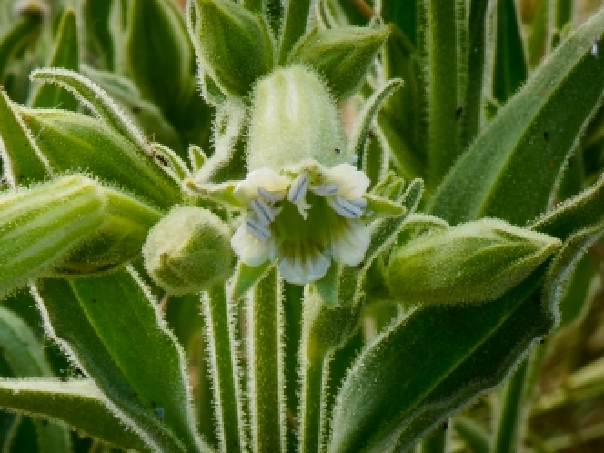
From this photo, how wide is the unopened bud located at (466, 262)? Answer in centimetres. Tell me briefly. Probably around 0.7 centimeters.
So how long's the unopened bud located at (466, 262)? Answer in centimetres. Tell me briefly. 1.6 centimeters end to end.
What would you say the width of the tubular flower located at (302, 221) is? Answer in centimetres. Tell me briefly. Maybe 1.1 centimeters.
